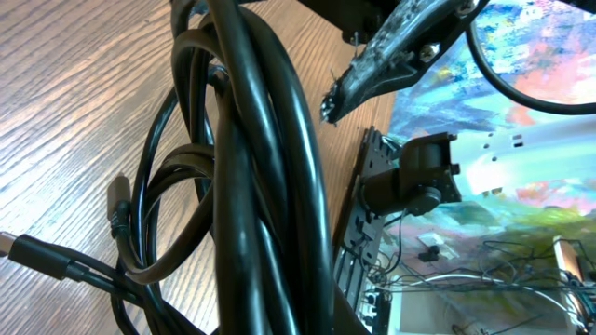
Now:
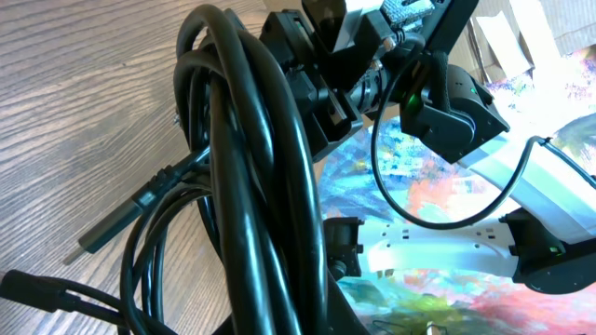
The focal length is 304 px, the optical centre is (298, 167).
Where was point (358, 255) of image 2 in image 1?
[455, 177]
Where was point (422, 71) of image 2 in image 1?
out of view
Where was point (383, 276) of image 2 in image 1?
[490, 195]
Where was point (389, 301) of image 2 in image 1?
[501, 219]
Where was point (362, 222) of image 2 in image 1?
[454, 137]
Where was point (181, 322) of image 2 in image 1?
hidden
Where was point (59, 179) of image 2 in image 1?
[114, 154]
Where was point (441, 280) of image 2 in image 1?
[569, 188]
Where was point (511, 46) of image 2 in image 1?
out of view
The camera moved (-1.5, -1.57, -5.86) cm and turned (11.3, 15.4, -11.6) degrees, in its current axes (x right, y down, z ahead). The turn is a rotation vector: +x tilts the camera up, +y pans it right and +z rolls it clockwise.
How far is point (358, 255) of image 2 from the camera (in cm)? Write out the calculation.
In image 1: (455, 177)
Lens distortion: small
Corrected for the turn = (455, 177) rotated by (-11.3, -15.4, 11.6) degrees = (355, 256)
Disparity in x = 355 - 358 = -3 px, too small to triangulate
Depth ≈ 41.9 cm
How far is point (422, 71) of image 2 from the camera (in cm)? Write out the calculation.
In image 1: out of view, so can't triangulate
Depth ≈ 25.0 cm
